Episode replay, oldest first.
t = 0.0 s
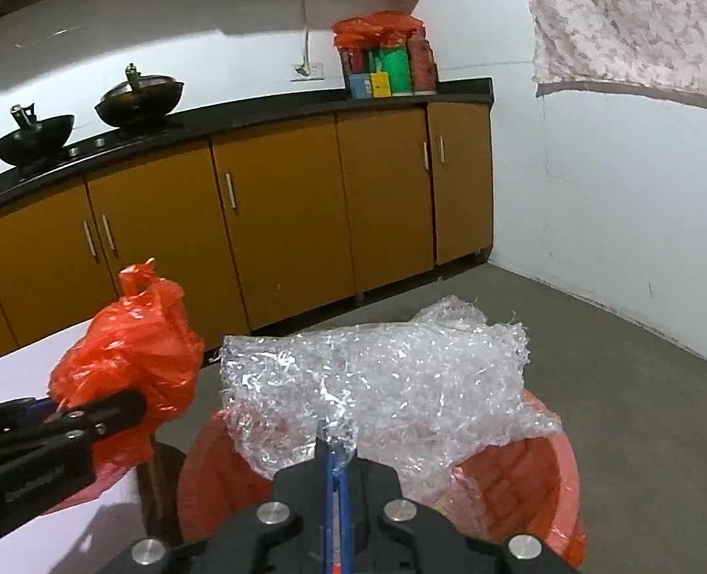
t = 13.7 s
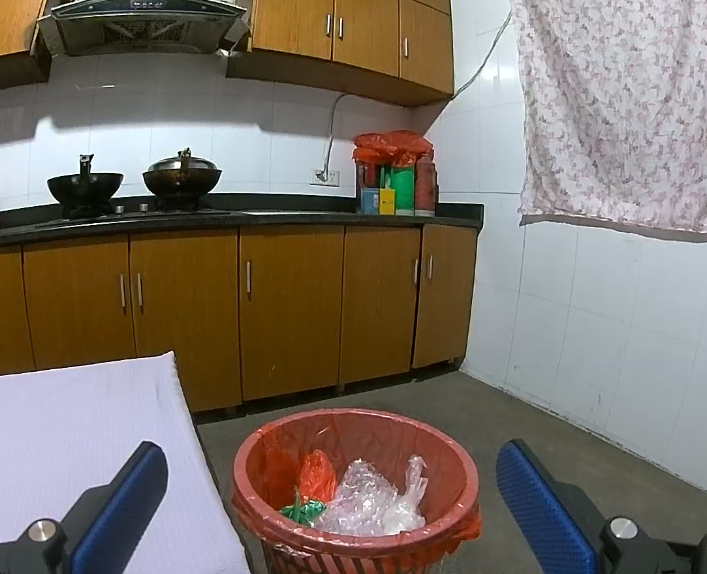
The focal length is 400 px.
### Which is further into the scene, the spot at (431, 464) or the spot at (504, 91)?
The spot at (504, 91).

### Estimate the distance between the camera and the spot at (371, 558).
27.9 cm.

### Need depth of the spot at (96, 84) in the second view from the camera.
135.2 cm.

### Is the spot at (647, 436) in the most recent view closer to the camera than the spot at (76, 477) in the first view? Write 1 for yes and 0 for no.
0

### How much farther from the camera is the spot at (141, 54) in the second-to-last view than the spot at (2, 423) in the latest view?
87.4 cm.

